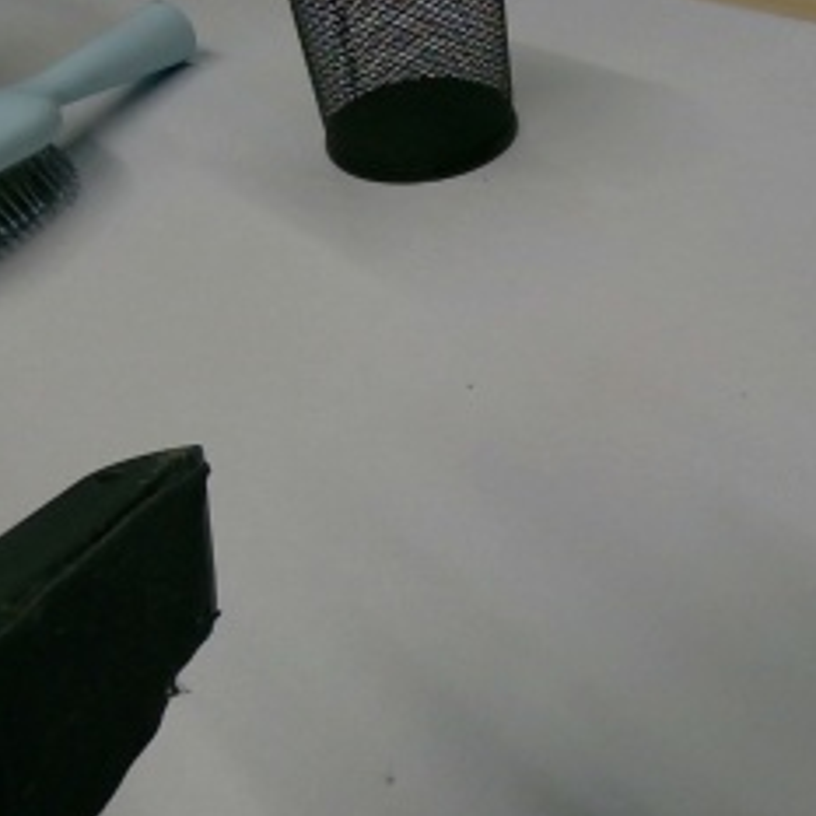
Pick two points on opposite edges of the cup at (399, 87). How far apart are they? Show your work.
True size: about 7.9 cm
Edges: (313, 87), (509, 87)
Apparent size = 509 - 313 = 196 px
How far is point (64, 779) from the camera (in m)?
0.065
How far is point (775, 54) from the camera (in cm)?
34.9
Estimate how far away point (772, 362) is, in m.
0.218
